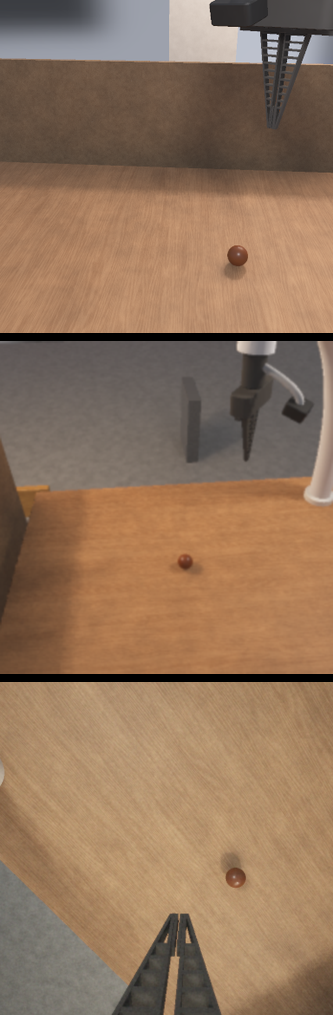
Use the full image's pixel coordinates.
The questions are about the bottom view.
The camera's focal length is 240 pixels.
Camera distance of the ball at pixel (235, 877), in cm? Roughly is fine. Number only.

43

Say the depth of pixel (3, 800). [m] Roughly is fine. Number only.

0.50

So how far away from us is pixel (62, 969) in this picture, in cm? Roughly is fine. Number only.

160

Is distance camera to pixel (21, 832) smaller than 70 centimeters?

Yes

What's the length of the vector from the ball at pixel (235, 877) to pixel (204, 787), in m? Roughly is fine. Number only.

0.18

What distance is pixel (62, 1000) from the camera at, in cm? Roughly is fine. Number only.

166

